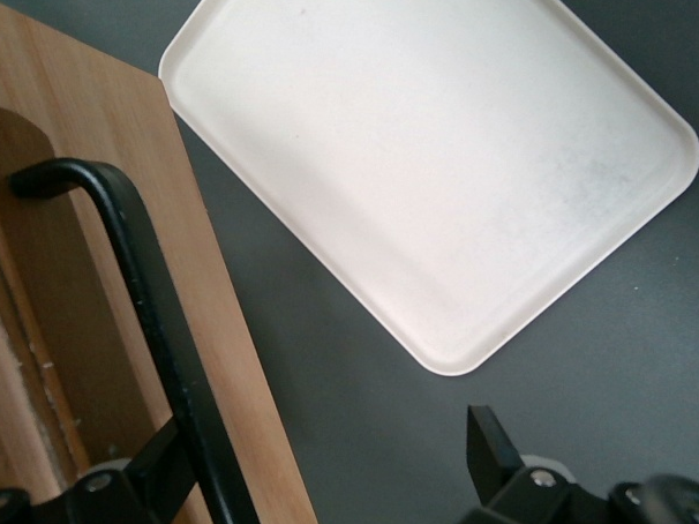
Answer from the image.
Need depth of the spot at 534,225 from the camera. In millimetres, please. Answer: 351 mm
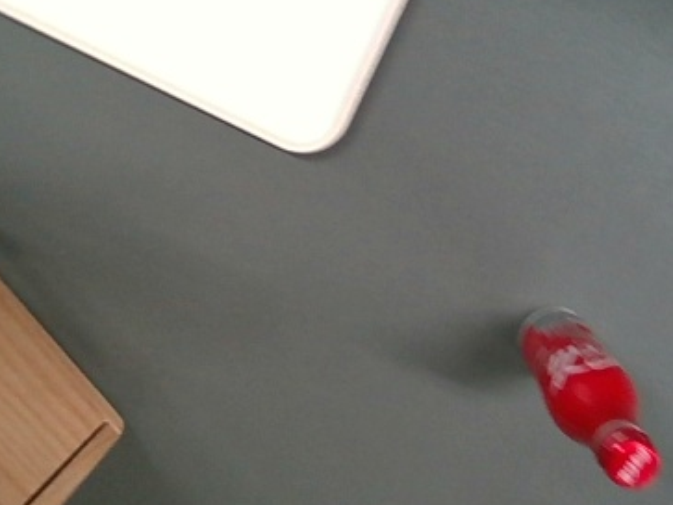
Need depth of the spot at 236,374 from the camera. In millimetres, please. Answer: 557 mm
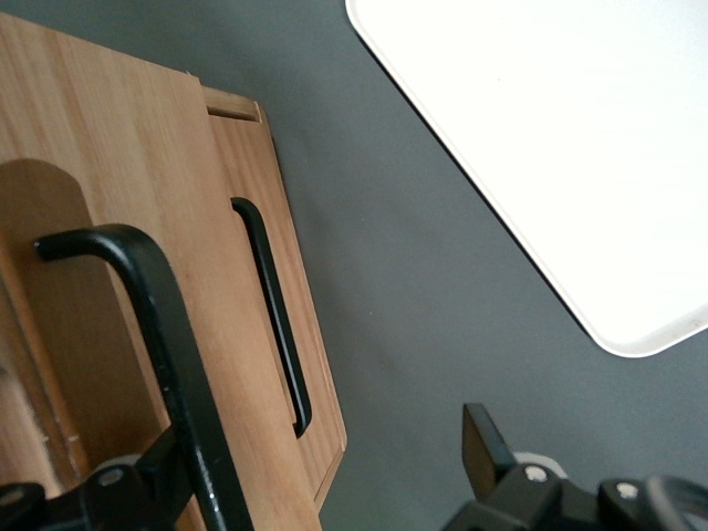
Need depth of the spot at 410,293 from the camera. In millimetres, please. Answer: 387 mm
